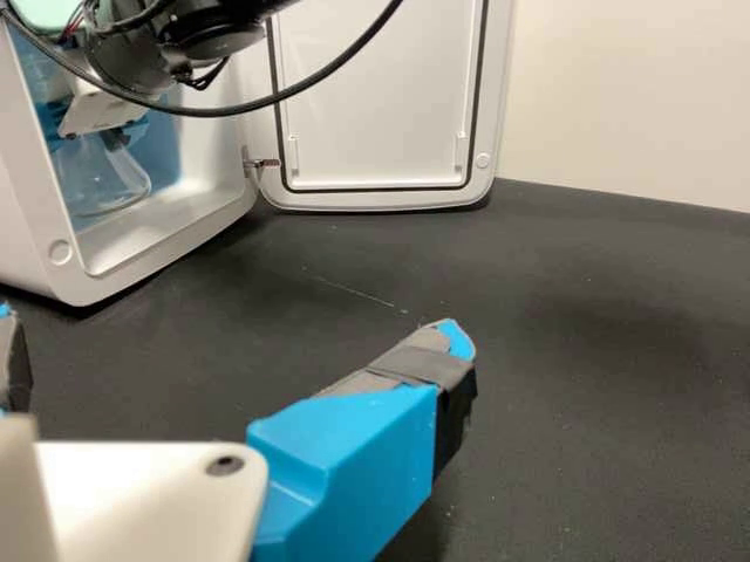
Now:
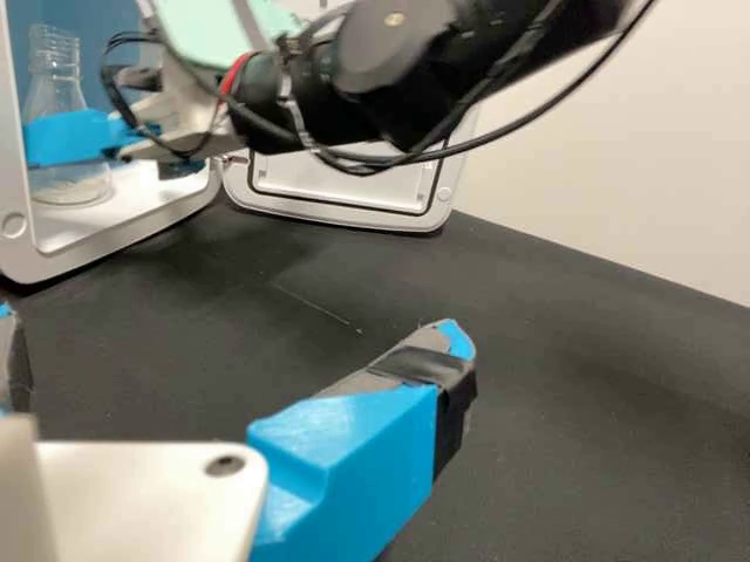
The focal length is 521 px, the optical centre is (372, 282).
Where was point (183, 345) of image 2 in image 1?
[228, 347]
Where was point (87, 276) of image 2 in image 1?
[140, 294]
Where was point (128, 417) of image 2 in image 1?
[177, 420]
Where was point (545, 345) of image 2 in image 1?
[611, 303]
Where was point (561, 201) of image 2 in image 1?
[618, 149]
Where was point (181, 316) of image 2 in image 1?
[226, 320]
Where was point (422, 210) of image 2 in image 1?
[462, 182]
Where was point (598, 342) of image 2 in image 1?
[673, 292]
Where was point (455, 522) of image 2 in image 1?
[515, 497]
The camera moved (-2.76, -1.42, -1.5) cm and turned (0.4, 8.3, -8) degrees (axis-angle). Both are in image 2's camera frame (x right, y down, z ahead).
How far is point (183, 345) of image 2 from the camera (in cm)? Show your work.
Same point in image 1: (228, 347)
Lens distortion: small
With the camera's turn undone = (228, 347) rotated by (-0.4, -8.3, 8) degrees = (134, 327)
Shift in x = 134 - 183 = -49 px
Pixels from centre = 134 - 372 = -238 px
Depth = (focal length * move right - pixels from centre * move ahead) / shift = (521 * (-2.76) - (-238) * (-1.5)) / (-49) = (-1437.96 - 357) / (-49) = -1794.96 / (-49) = 36.6 cm
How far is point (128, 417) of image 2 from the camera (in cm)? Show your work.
Same point in image 1: (177, 420)
Lens distortion: small
With the camera's turn undone = (177, 420) rotated by (-0.4, -8.3, 8) degrees = (66, 398)
Shift in x = 66 - 128 = -62 px
Pixels from centre = 66 - 372 = -306 px
Depth = (focal length * move right - pixels from centre * move ahead) / shift = (521 * (-2.76) - (-306) * (-1.5)) / (-62) = (-1437.96 - 459) / (-62) = -1896.96 / (-62) = 30.6 cm
